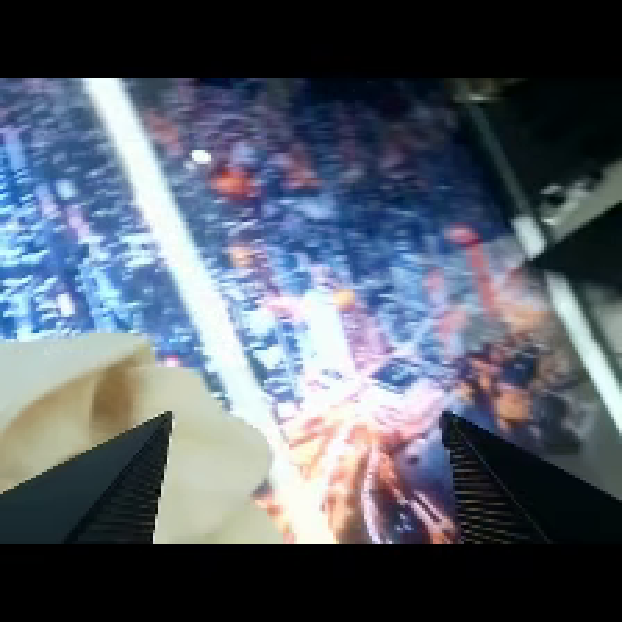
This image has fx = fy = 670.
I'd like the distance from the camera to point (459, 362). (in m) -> The depth is 0.542 meters.
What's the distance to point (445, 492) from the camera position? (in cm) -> The depth is 46.2 centimeters.
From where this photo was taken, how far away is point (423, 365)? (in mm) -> 509 millimeters from the camera.
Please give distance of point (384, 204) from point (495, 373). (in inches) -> I get 6.8 inches.
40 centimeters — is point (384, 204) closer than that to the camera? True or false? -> False.
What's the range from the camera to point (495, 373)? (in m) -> Roughly 0.568 meters.
